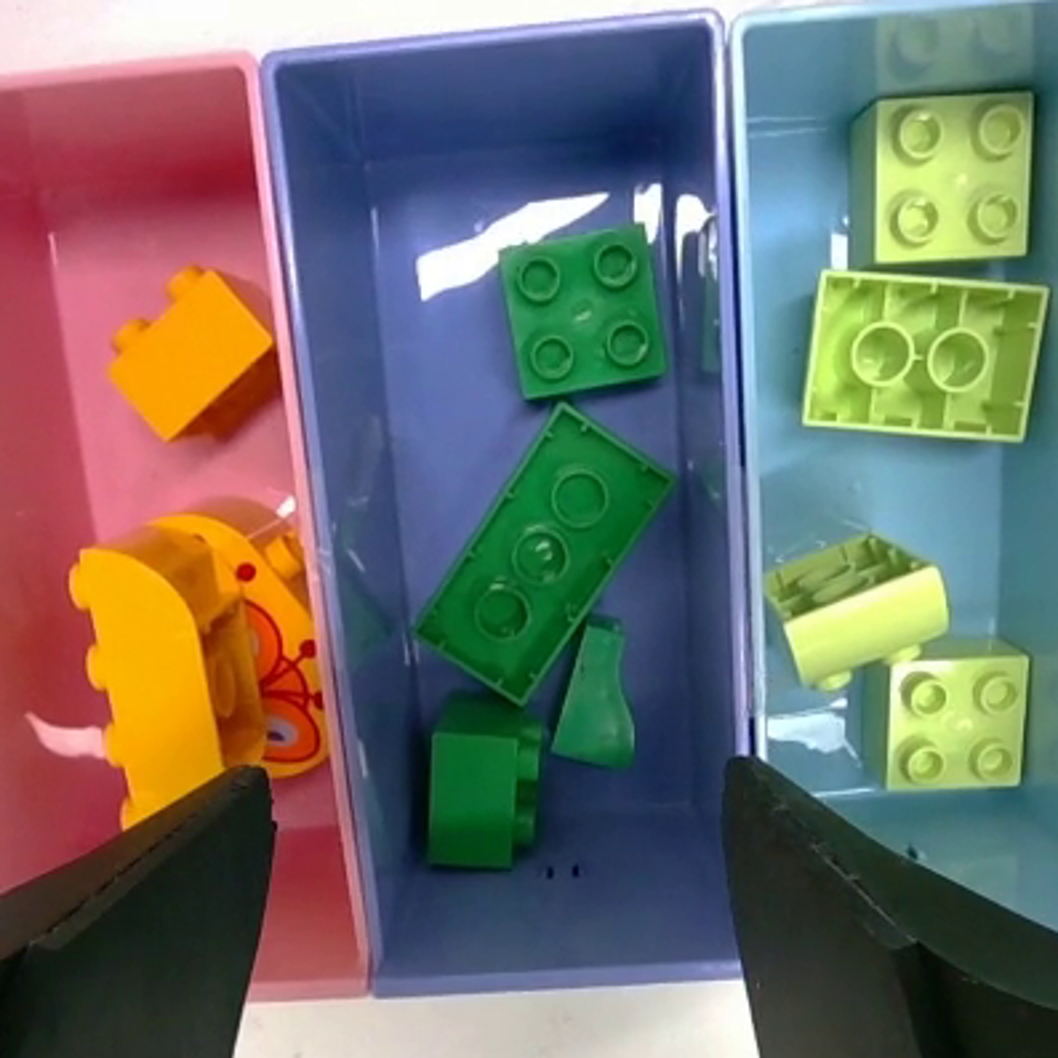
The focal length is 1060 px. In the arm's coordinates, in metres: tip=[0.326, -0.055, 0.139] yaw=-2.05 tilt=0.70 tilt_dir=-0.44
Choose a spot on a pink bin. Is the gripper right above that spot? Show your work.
Pink bin: pixel (22, 214)
Going straight down, the gripper lands at: (529, 652)
Gap right in the image ≈ -0.108 m
Gap up in the image ≈ 0.099 m
Image right, in the arm's axes = (cos(yaw), sin(yaw)) = (cos(-2.05), sin(-2.05)) = (-0.461, -0.887)
Image up, in the arm's axes = (-sin(yaw), cos(yaw)) = (0.887, -0.461)
Move = gap right * image right + gap up * image up = -0.108 * (-0.461, -0.887) + 0.099 * (0.887, -0.461) = (0.138, 0.050) m
Target = tip + move = (0.326, -0.055) + (0.138, 0.050) = (0.464, -0.005) m
Distance to move = sqrt(0.138^2 + 0.050^2) = 0.147 m
Lined up (within 0.02 m)? 0.147 >= 0.02, so no
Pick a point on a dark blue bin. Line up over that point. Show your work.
Dark blue bin: pixel (425, 153)
Going straight down, the gripper lands at: (529, 652)
Gap right in the image ≈ -0.020 m
Gap up in the image ≈ 0.110 m
Image right, in the arm's axes = (cos(yaw), sin(yaw)) = (cos(-2.05), sin(-2.05)) = (-0.461, -0.887)
Image up, in the arm's axes = (-sin(yaw), cos(yaw)) = (0.887, -0.461)
Move = gap right * image right + gap up * image up = -0.020 * (-0.461, -0.887) + 0.110 * (0.887, -0.461) = (0.107, -0.033) m
Target = tip + move = (0.326, -0.055) + (0.107, -0.033) = (0.433, -0.088) m
Distance to move = sqrt(0.107^2 + (-0.033)^2) = 0.112 m
Lined up already (within 0.02 m)? 0.112 >= 0.02, so no
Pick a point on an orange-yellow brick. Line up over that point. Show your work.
Orange-yellow brick: pixel (193, 371)
Going straight down, the gripper lands at: (529, 652)
Gap right in the image ≈ -0.067 m
Gap up in the image ≈ 0.063 m
Image right, in the arm's axes = (cos(yaw), sin(yaw)) = (cos(-2.05), sin(-2.05)) = (-0.461, -0.887)
Image up, in the arm's axes = (-sin(yaw), cos(yaw)) = (0.887, -0.461)
Move = gap right * image right + gap up * image up = -0.067 * (-0.461, -0.887) + 0.063 * (0.887, -0.461) = (0.087, 0.030) m
Target = tip + move = (0.326, -0.055) + (0.087, 0.030) = (0.413, -0.025) m
Distance to move = sqrt(0.087^2 + 0.030^2) = 0.092 m
Lined up already (within 0.02 m)? 0.092 >= 0.02, so no
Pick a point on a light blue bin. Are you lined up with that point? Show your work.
Light blue bin: pixel (1046, 531)
Going straight down, the gripper lands at: (529, 652)
Gap right in the image ≈ 0.112 m
Gap up in the image ≈ 0.028 m
Image right, in the arm's axes = (cos(yaw), sin(yaw)) = (cos(-2.05), sin(-2.05)) = (-0.461, -0.887)
Image up, in the arm's axes = (-sin(yaw), cos(yaw)) = (0.887, -0.461)
Move = gap right * image right + gap up * image up = 0.112 * (-0.461, -0.887) + 0.028 * (0.887, -0.461) = (-0.027, -0.112) m
Target = tip + move = (0.326, -0.055) + (-0.027, -0.112) = (0.299, -0.167) m
Distance to move = sqrt((-0.027)^2 + (-0.112)^2) = 0.115 m
Lined up (within 0.02 m)? 0.115 >= 0.02, so no
